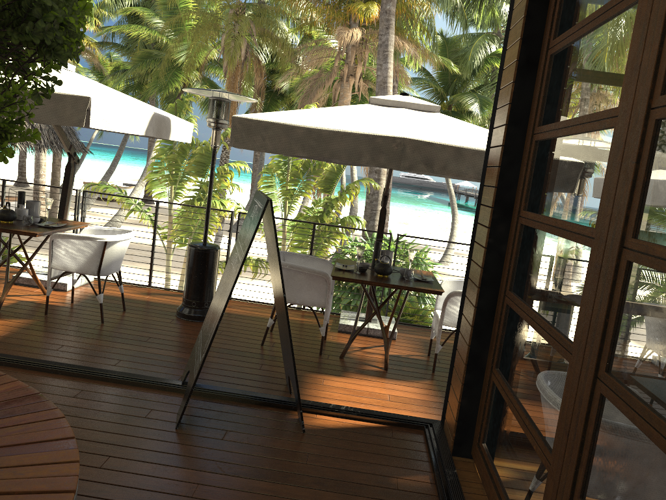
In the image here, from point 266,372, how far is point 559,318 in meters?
2.59

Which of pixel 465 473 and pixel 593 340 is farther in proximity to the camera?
pixel 465 473

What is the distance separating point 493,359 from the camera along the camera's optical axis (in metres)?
3.30

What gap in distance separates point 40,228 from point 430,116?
3474 millimetres

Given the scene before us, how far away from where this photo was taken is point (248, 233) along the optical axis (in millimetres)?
3521

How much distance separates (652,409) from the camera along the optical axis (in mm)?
1609

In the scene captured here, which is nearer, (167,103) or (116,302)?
(116,302)

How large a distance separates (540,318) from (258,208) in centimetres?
173

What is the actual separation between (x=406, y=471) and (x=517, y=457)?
29.8 inches

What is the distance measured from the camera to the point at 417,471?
3.25 metres

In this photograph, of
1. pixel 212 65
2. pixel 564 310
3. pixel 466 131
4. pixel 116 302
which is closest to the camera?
pixel 564 310

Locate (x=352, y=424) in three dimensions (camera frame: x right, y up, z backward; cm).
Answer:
(13, -120, -373)

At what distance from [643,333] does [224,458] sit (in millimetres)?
2242

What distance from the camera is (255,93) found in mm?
20416

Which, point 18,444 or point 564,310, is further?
point 564,310

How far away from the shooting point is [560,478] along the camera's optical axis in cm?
212

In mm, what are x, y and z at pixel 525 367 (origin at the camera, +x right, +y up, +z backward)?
(920, -615, -2761)

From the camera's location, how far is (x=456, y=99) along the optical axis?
30438mm

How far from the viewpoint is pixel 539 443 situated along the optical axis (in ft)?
7.89

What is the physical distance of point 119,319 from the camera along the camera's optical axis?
5230 millimetres

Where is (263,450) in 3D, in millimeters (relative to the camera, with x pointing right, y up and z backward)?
(-389, -1190, -3242)

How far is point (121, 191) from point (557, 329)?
36.0 feet

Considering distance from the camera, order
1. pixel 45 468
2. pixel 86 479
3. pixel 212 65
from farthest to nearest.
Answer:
pixel 212 65 → pixel 86 479 → pixel 45 468
